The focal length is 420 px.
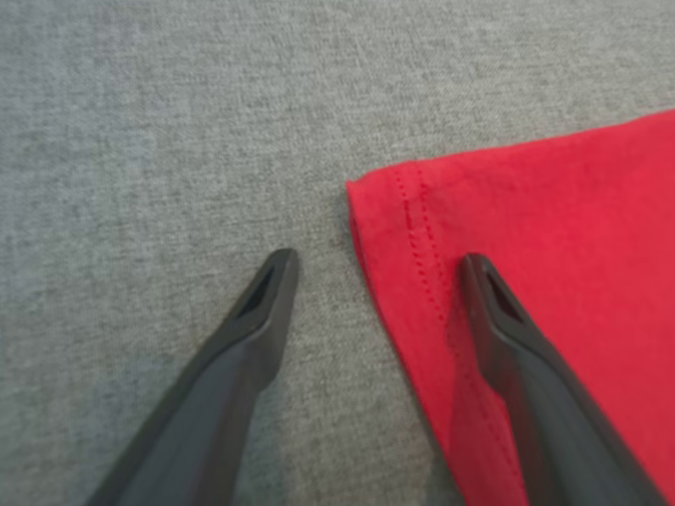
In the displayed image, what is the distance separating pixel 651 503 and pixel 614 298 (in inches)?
2.47

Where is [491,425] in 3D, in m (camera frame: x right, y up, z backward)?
(0.033, -0.038, -0.089)

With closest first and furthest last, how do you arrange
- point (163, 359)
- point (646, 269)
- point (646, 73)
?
1. point (163, 359)
2. point (646, 269)
3. point (646, 73)

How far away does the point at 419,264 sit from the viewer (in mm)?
97

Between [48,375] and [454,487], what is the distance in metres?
0.08

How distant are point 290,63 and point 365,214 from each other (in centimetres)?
4.5

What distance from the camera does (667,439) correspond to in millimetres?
93

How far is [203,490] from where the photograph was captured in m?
0.06

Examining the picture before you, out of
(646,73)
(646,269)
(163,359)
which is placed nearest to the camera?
(163,359)

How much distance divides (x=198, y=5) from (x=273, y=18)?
0.063 feet

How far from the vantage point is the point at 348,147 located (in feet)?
0.34

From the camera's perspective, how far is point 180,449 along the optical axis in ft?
0.21

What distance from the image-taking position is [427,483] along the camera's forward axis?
8.6cm

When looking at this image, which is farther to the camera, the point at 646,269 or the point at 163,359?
the point at 646,269

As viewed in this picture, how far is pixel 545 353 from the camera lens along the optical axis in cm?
7.2

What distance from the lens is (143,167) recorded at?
93mm

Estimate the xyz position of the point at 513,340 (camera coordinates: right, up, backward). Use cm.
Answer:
(3.2, -1.6, -7.5)

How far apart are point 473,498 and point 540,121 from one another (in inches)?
3.87

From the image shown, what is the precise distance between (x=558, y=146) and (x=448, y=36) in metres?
0.04

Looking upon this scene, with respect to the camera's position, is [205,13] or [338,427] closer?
[338,427]

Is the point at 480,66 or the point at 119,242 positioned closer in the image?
the point at 119,242

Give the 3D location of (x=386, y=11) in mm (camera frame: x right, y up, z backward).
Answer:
(14, 70, -117)

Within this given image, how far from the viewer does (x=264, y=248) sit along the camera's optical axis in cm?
9.2
